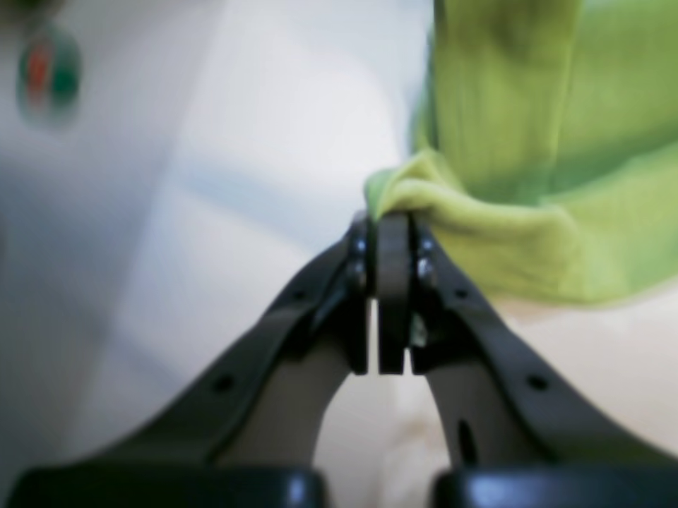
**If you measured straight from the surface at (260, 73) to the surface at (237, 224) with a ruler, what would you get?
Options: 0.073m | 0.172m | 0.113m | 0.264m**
0.113m

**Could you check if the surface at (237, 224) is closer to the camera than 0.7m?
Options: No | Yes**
Yes

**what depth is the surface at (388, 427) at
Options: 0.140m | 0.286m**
0.286m

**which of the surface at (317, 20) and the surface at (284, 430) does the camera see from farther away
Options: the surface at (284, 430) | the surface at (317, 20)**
the surface at (317, 20)

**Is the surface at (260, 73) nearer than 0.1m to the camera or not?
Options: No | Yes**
No

